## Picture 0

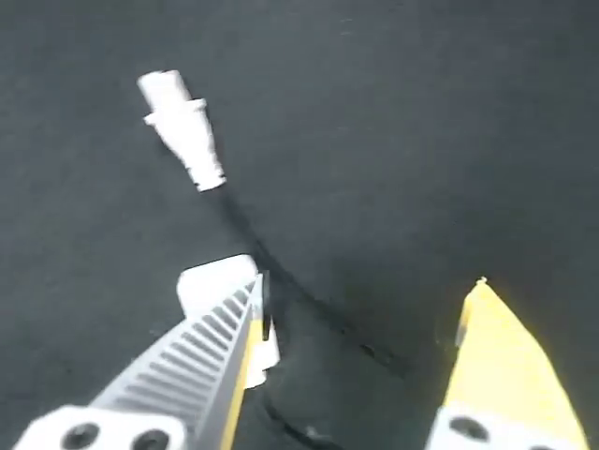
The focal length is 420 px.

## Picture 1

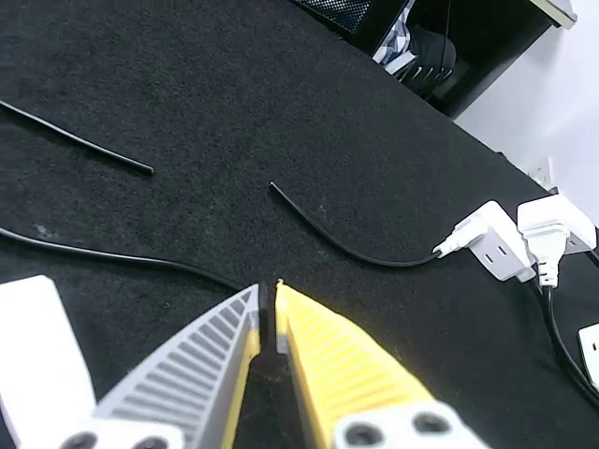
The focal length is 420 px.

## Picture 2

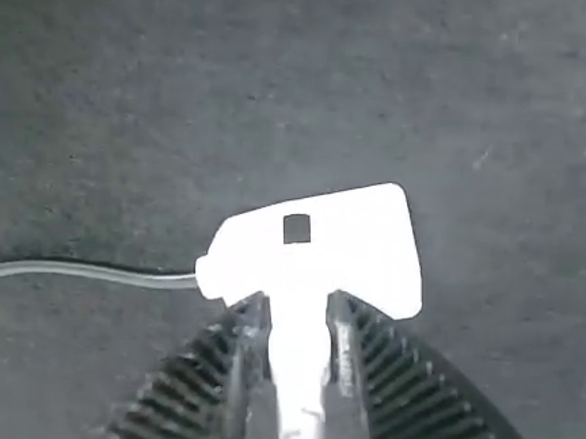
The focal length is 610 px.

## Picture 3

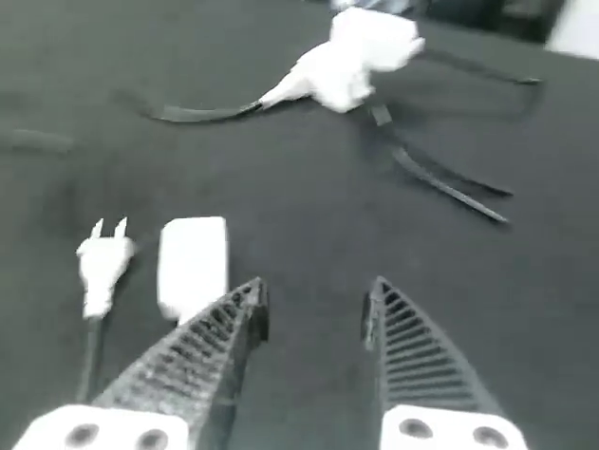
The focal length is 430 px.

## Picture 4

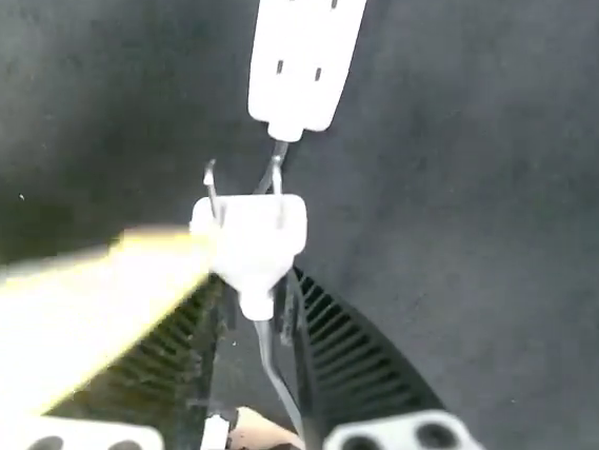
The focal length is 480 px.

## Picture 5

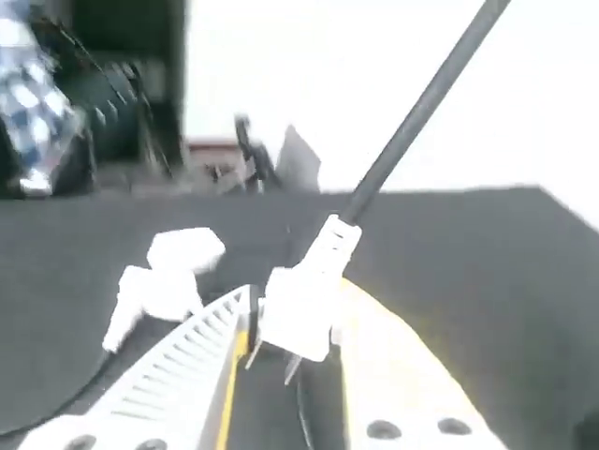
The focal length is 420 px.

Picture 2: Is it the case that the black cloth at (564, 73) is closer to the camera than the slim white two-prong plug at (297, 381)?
No.
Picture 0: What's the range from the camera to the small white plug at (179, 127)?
186 millimeters.
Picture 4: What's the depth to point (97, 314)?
77 millimeters.
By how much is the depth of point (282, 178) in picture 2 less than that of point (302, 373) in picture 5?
158 millimeters.
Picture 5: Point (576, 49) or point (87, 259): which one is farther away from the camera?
Point (576, 49).
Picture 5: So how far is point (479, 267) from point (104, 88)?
797 millimeters.
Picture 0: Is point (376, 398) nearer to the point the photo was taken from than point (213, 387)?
No.
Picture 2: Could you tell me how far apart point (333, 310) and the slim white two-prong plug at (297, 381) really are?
17 millimeters.
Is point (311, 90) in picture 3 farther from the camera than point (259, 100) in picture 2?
Yes.
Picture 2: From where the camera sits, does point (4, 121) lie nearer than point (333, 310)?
No.
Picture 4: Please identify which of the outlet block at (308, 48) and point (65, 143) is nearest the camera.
The outlet block at (308, 48).
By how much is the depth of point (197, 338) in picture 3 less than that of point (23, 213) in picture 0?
83 millimeters.
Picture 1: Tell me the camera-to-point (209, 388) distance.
90 millimeters.
